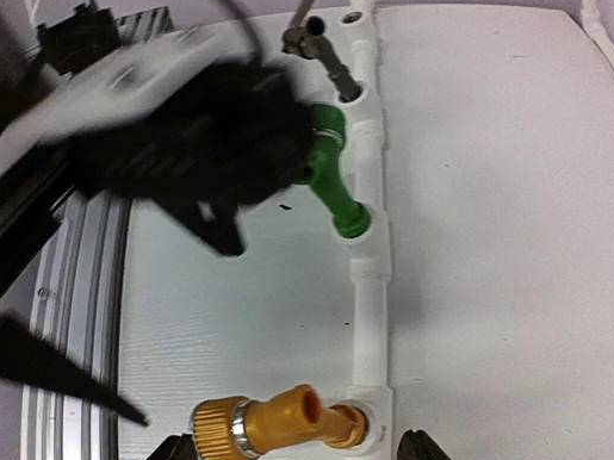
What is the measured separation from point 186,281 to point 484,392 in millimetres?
272

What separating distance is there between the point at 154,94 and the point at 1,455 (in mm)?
389

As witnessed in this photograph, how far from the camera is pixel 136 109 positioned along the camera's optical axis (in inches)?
3.10

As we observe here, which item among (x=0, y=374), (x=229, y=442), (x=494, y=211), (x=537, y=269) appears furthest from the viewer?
(x=494, y=211)

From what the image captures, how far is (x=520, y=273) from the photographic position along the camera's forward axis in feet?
1.112

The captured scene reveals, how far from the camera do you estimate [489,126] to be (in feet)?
1.416

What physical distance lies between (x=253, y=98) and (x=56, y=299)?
362mm

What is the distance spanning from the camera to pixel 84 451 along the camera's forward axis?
0.888 feet

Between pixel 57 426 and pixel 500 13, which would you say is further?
pixel 500 13

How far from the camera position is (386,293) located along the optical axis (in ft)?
1.112

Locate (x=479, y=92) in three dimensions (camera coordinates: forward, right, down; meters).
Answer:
(0.462, 0.215, -0.172)

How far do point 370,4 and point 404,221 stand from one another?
0.356 meters

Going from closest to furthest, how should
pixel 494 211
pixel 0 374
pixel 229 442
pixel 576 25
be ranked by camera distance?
pixel 0 374 → pixel 229 442 → pixel 494 211 → pixel 576 25

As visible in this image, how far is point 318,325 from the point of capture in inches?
12.95

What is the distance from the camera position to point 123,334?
33.4 centimetres

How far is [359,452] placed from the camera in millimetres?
257

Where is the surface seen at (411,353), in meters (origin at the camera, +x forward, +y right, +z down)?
(0.312, 0.084, 0.098)

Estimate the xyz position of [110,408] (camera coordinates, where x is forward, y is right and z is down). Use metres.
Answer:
(0.126, -0.070, 0.064)

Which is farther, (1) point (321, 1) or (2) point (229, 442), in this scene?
(1) point (321, 1)

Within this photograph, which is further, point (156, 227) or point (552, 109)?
point (552, 109)

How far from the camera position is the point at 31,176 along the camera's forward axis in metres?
0.104

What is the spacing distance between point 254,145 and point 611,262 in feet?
1.342

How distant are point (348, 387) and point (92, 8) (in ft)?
1.464
